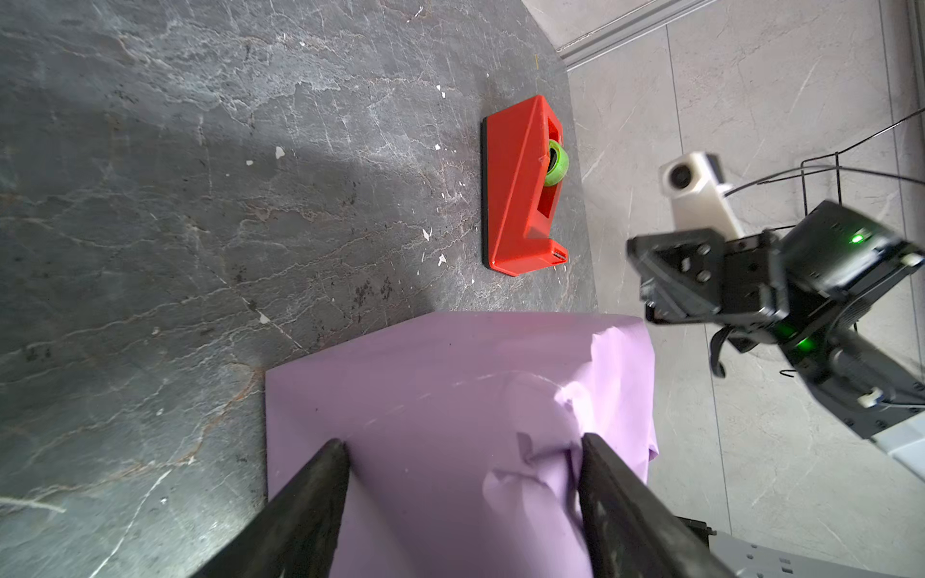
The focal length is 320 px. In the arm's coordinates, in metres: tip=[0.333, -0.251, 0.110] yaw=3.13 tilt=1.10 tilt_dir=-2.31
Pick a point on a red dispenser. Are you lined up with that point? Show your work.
Red dispenser: pixel (516, 190)
Going straight down, the gripper lands at: (458, 461)
Gap right in the picture ≈ 0.168 m
Gap up in the picture ≈ 0.175 m
Picture right, in the arm's axes = (cos(yaw), sin(yaw)) = (cos(3.13), sin(3.13)) = (-1.000, 0.012)
Picture up, in the arm's axes = (-sin(yaw), cos(yaw)) = (-0.012, -1.000)
Move = gap right × picture right + gap up × picture up = 0.168 × (-1.000, 0.012) + 0.175 × (-0.012, -1.000) = (-0.170, -0.173) m
Goal = tip + move = (0.333, -0.251) + (-0.170, -0.173) = (0.163, -0.424) m
Distance to move = √((-0.170)² + (-0.173)²) = 0.243 m
Lined up (within 0.02 m)? 0.243 ≥ 0.02, so no
